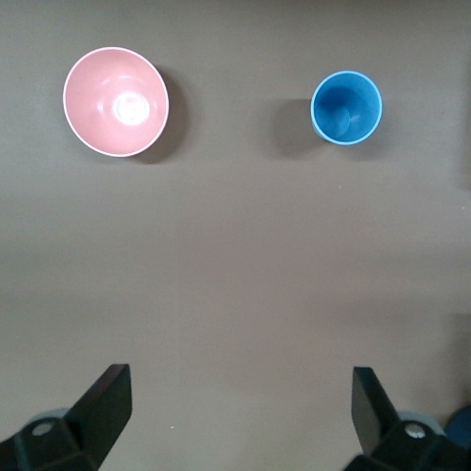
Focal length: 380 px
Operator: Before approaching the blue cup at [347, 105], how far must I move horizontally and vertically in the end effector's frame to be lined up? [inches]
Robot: 4.7 in to the right, then 7.7 in up
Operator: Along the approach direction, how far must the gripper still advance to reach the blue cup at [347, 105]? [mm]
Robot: about 376 mm
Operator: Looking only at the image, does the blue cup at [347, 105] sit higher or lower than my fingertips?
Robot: higher
